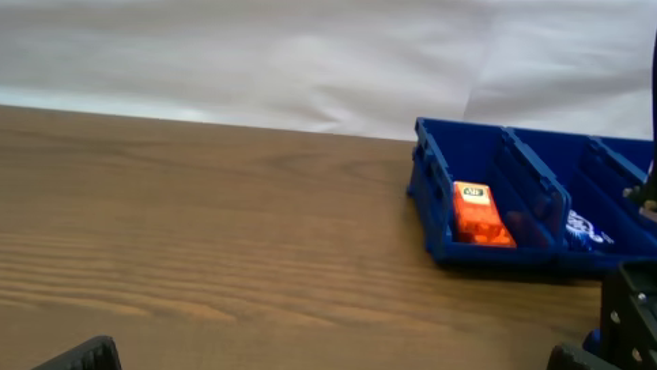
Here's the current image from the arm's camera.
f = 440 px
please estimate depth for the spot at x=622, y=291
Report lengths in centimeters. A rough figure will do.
23 centimeters
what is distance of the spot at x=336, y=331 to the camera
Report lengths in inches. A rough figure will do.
12 inches
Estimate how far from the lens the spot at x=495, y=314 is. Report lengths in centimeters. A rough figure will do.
35 centimeters
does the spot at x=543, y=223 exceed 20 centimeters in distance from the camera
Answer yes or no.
yes
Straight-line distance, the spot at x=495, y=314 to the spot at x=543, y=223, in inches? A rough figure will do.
4 inches
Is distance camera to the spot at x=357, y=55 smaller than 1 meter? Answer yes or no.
yes
